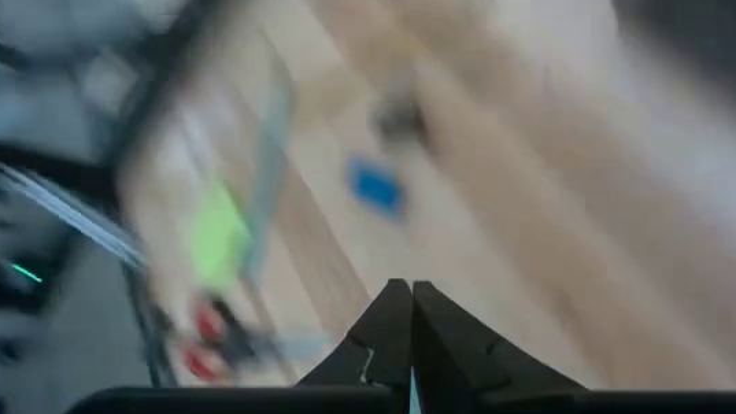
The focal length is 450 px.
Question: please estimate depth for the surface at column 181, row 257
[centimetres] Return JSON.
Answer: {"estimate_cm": 45.8}

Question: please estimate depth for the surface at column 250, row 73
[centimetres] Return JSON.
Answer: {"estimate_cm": 43.3}

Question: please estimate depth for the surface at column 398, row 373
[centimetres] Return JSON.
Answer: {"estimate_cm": 6.1}

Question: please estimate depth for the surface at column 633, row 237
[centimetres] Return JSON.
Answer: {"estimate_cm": 21.4}

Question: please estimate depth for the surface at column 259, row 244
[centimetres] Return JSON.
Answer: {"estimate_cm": 38.4}

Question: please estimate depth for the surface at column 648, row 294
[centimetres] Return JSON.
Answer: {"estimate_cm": 20.6}

